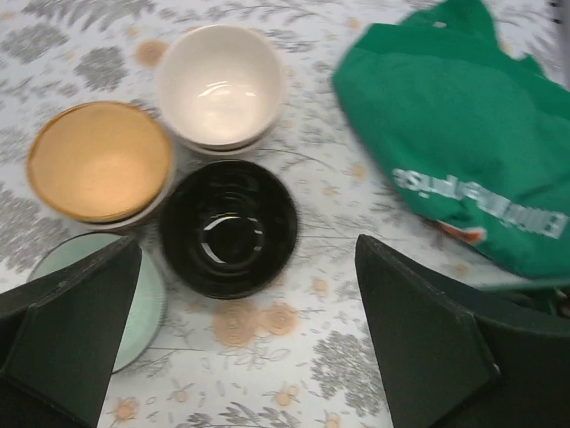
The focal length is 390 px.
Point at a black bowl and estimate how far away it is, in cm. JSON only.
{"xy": [228, 225], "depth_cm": 35.5}
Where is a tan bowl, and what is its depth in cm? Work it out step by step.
Position in the image: (100, 161)
Edges: (40, 131), (159, 190)
Apparent size = sqrt((159 - 40)^2 + (190 - 131)^2) = 133 px
True size ≈ 11.3 cm
Distance = focal length * true size / apparent size = 390 * 11.3 / 133 = 33.1 cm
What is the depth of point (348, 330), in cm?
36.5
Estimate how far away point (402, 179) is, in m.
0.376
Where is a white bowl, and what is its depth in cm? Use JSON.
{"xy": [220, 75], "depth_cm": 38.5}
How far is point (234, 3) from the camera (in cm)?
49.1
